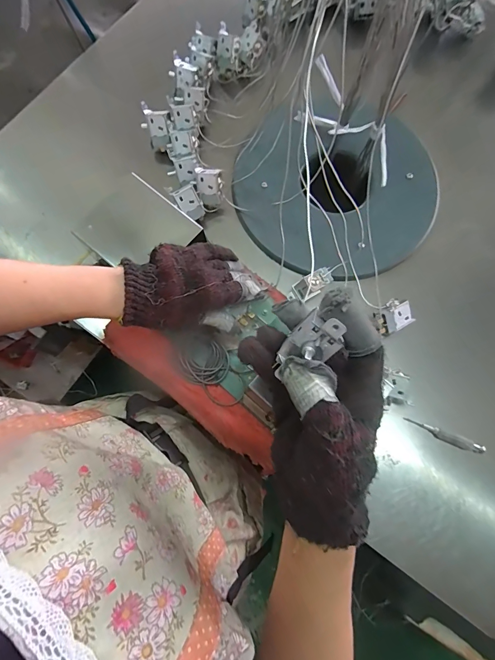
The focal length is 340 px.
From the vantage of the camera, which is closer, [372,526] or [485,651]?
[372,526]

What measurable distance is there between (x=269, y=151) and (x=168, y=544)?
1.669ft

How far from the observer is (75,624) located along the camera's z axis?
0.184m

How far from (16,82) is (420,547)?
1261mm

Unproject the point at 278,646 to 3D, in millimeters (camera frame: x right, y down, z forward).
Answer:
(27, 273, 295)

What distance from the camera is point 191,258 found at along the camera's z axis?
0.371 meters

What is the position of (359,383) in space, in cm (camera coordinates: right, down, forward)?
(7.9, 3.7, 24.0)

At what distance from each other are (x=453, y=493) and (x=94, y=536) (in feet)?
1.450

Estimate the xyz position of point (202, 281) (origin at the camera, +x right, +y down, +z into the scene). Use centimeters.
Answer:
(-4.7, -5.1, 36.0)

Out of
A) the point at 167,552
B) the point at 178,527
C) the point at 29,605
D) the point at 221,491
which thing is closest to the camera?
the point at 29,605

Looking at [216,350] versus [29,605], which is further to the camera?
[216,350]

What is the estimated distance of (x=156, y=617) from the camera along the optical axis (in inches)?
8.07

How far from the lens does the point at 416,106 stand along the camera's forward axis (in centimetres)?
62.1

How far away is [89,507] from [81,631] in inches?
2.47

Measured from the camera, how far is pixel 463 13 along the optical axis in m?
0.586

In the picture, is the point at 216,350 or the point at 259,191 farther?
the point at 259,191

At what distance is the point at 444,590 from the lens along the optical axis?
16.38 inches

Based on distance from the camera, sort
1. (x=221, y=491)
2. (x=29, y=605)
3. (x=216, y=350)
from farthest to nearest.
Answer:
1. (x=216, y=350)
2. (x=221, y=491)
3. (x=29, y=605)

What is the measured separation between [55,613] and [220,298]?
0.904ft

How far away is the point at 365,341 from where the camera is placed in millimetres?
240

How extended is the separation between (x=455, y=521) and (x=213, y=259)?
1.477 feet

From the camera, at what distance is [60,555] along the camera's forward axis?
0.650 feet

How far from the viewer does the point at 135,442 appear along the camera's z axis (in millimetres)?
337
